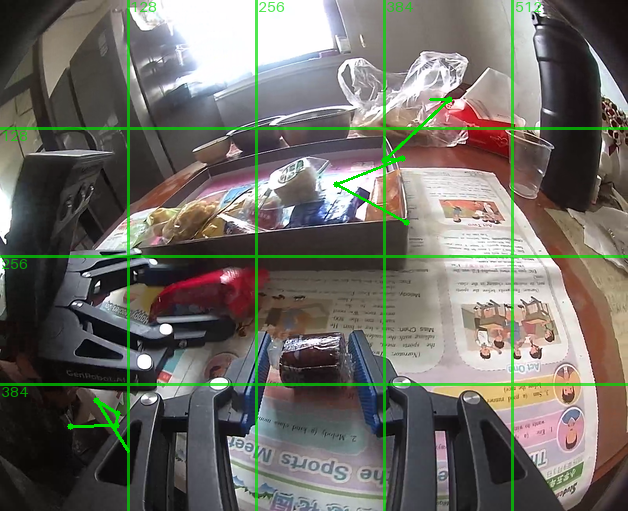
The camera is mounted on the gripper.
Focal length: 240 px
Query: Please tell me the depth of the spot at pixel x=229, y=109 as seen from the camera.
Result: Depth: 1179mm.
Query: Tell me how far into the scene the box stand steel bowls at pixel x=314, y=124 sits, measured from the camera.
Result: It's 354mm away.
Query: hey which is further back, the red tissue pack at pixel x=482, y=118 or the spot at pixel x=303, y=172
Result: The red tissue pack at pixel x=482, y=118 is further.
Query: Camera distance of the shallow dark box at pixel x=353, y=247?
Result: About 155mm.
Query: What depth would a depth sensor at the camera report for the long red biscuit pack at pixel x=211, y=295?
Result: I'd estimate 148mm.
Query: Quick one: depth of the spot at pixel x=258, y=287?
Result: 160mm or so.
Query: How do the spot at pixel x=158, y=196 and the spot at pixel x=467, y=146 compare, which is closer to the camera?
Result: The closer one is the spot at pixel x=467, y=146.
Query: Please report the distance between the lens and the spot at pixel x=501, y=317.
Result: It's roughly 114mm from the lens.
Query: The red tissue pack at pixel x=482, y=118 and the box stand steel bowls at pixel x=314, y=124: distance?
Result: Just about 311mm.
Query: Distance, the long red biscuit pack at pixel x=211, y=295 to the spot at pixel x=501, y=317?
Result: That's roughly 187mm.
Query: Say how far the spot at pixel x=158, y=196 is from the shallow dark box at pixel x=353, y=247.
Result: Roughly 575mm in a straight line.
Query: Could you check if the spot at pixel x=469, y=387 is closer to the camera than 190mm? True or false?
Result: True.
